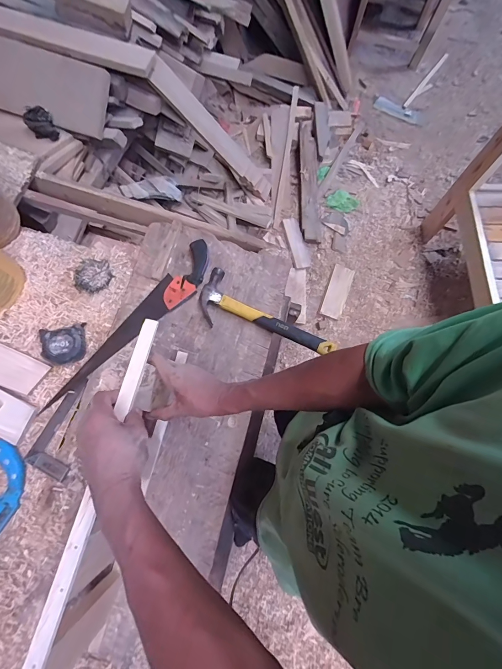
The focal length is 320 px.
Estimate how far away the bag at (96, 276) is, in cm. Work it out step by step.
Edges: (73, 276), (113, 276)
Physical size ≈ 9.5 cm
Apparent size = 113 - 73 = 40 px
Distance = focal length × physical size / apparent size = 320 × 9.5 / 40 = 76.0 cm
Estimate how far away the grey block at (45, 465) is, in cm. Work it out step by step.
Edges: (28, 456), (64, 479)
Physical size ≈ 8.6 cm
Apparent size = √((64 - 28)² + (479 - 456)²) = 43 px
Distance = focal length × physical size / apparent size = 320 × 8.6 / 43 = 64.0 cm
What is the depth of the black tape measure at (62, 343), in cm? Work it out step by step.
Edges: (40, 343), (86, 343)
Physical size ≈ 9.9 cm
Apparent size = 86 - 40 = 46 px
Distance = focal length × physical size / apparent size = 320 × 9.9 / 46 = 68.9 cm
